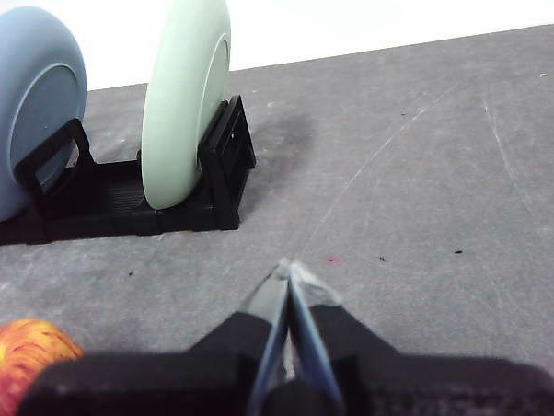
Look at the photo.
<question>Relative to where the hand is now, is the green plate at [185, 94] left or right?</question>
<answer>I'm going with left.</answer>
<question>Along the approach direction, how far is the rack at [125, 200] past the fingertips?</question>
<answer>Around 27.9 cm to go.</answer>
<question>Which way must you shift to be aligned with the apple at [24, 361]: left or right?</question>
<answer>Looks like left.</answer>
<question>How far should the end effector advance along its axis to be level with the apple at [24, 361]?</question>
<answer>Approx. 3.8 cm.</answer>
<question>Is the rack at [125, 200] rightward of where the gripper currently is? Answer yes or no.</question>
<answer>No.</answer>
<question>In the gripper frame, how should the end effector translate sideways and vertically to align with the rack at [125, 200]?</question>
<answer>Move 16.7 cm to the left and 8.7 cm down.</answer>
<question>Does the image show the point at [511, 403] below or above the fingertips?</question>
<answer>In the image, the point at [511, 403] is below the fingertips.</answer>
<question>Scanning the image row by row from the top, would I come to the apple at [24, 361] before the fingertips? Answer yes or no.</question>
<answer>No.</answer>
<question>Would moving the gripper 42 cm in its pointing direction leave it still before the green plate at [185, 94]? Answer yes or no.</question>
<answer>No.</answer>
